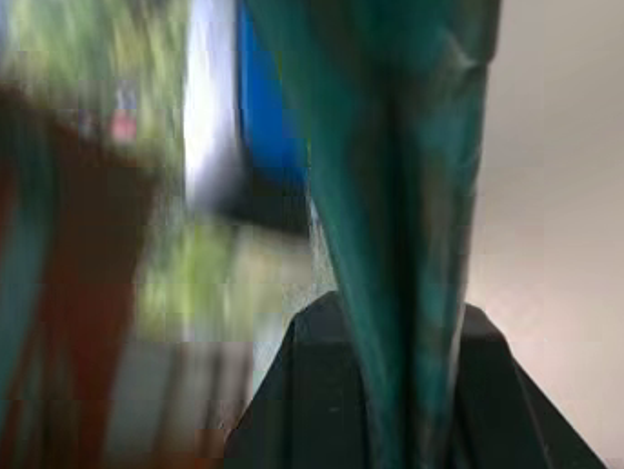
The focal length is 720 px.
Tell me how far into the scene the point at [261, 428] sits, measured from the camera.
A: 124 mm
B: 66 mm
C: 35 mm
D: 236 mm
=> B
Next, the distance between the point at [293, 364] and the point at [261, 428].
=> 8 mm
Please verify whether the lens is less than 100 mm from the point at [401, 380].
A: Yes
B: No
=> A
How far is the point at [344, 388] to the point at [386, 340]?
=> 8 mm
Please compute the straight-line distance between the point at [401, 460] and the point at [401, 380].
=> 7 mm
